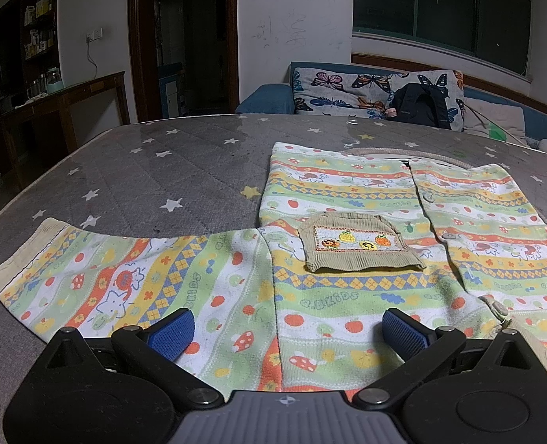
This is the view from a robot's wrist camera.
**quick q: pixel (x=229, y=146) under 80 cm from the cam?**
yes

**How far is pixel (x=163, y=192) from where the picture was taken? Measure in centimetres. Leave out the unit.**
30.7

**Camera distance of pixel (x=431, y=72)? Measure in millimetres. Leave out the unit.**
1493

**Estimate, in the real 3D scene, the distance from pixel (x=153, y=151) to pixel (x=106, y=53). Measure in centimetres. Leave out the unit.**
235.3

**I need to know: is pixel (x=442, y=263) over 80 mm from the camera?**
yes

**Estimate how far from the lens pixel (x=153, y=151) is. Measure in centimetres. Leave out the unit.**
42.1

